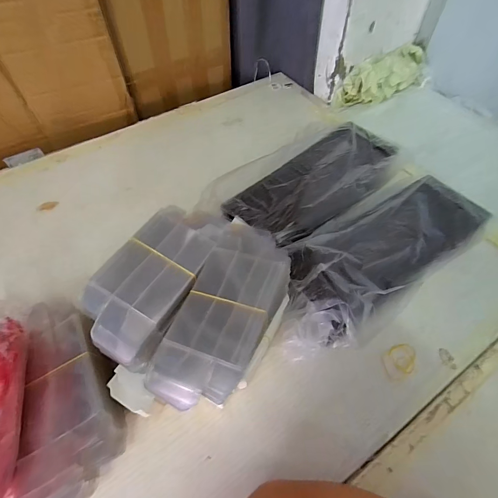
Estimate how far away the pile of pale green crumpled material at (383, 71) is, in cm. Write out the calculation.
Endpoints: (332, 98), (425, 61)
Actual span ≈ 21.8 cm
Span in the image = √((425 - 332)² + (98 - 61)²) = 100 px
Focal length ≈ 310 px
Distance from the camera = focal length · actual span / span in the image = 310 · 21.8 / 100 = 67.6 cm
